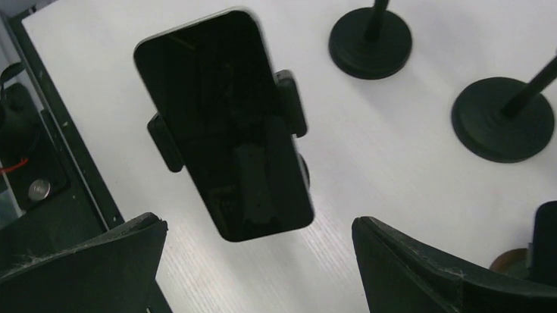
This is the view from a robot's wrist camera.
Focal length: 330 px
Suppose someone pokes the black base plate located at (x=503, y=139) so it slides right in the picture; does it go away from the centre or toward the centre of the frame?
A. away from the centre B. toward the centre
=> A. away from the centre
Should the camera swing left or right to bring the black base plate located at (x=503, y=139) toward the centre of the view?
A. right B. left
=> A. right
